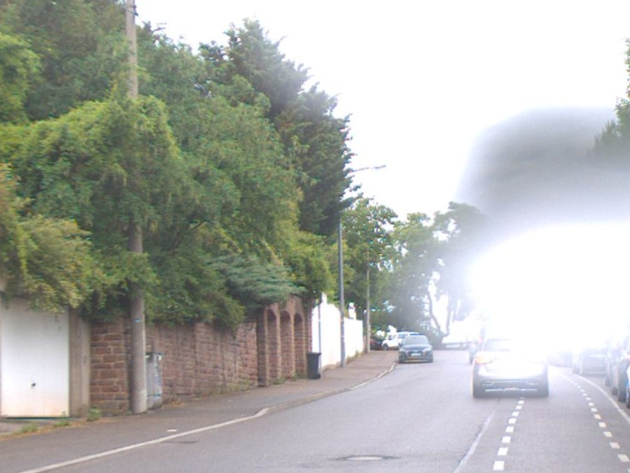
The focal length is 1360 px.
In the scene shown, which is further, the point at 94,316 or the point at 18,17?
the point at 18,17

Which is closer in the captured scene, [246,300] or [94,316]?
[94,316]

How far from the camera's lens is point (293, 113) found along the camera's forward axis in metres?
57.3

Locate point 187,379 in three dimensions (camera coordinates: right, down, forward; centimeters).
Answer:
(-295, 318, 3169)

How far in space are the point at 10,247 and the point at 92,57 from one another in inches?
497

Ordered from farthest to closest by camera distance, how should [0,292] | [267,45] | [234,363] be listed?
1. [267,45]
2. [234,363]
3. [0,292]

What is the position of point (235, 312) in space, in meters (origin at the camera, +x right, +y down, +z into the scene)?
(-2.03, 1.87, 35.24)

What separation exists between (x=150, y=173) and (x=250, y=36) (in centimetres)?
3167

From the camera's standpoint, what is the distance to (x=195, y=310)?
30818mm

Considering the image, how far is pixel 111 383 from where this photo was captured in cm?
2743

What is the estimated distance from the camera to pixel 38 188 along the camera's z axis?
90.2ft

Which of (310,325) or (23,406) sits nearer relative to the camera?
(23,406)

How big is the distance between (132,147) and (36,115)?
7054mm

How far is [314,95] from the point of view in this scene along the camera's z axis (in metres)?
62.8

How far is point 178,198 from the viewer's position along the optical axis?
94.2 ft

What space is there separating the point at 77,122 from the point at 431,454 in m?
13.4

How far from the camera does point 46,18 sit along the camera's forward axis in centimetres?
3529

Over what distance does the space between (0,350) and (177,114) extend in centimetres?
828

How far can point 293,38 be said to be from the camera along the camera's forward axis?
64.1 metres

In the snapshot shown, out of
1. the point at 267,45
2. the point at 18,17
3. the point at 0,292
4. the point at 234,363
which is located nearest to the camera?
the point at 0,292

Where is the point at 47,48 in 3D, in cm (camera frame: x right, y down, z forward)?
(-609, -408, 3211)

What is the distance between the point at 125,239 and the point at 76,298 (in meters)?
5.73

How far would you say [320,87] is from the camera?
2467 inches
